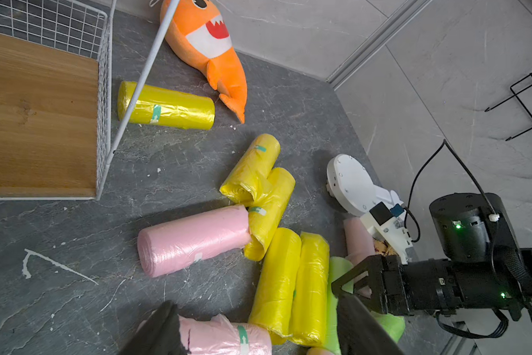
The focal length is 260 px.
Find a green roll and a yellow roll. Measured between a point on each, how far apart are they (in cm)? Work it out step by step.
Green roll: pixel (339, 266), depth ≈ 41.0 cm
Yellow roll: pixel (274, 293), depth ≈ 32.4 cm
Gap across the image ≈ 10.7 cm
Depth gap = 41.0 - 32.4 = 8.6 cm
Straight-line distance = √(gap across the image² + depth gap²) = √(10.7² + 8.6²) = 13.7 cm
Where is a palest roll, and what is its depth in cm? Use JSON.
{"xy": [227, 347], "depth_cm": 26.0}
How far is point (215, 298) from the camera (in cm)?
32.0
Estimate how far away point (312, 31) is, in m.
0.690
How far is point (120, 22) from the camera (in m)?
0.443
